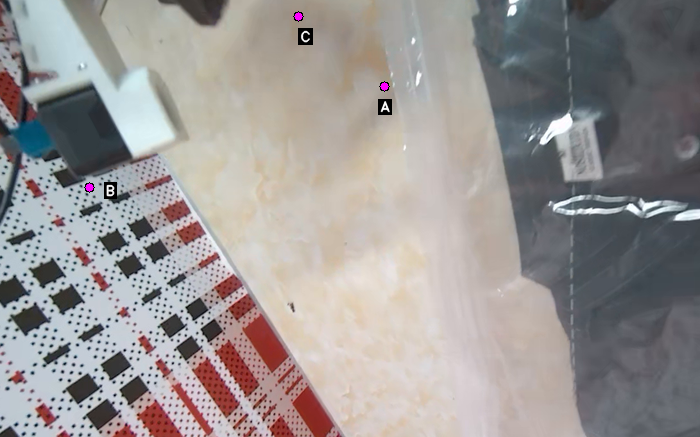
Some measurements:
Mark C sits 32.9 cm from the camera.
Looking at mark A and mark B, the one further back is mark B.
